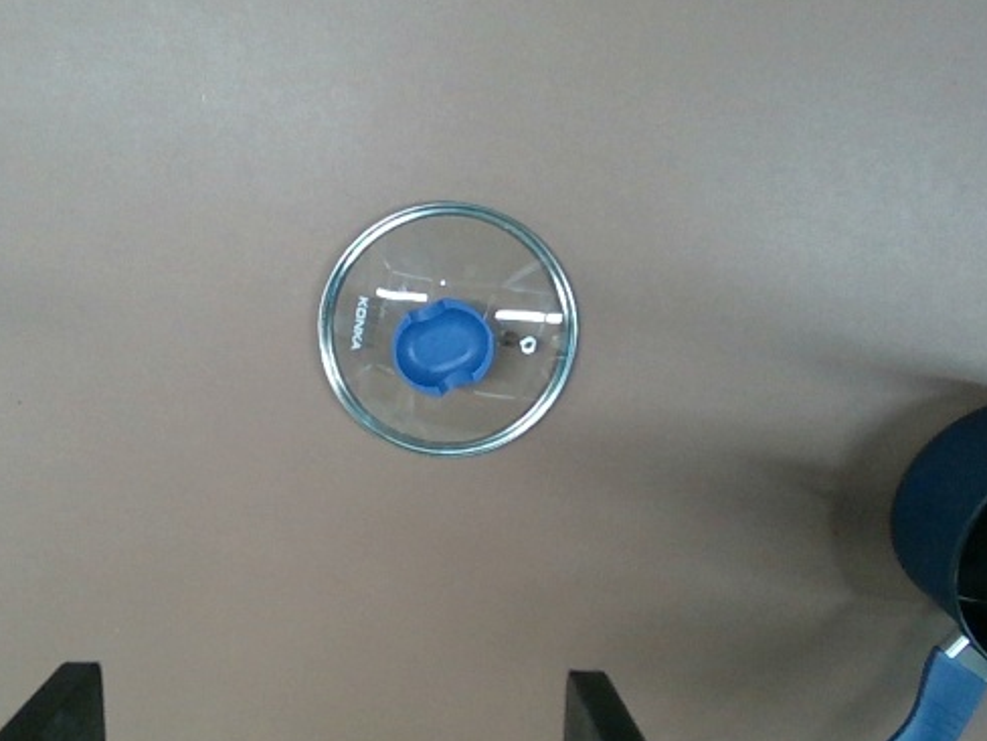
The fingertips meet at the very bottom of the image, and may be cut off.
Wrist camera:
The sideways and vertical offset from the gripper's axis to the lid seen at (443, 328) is 5 centimeters right and 9 centimeters up.
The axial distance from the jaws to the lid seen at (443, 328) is 33 centimeters.
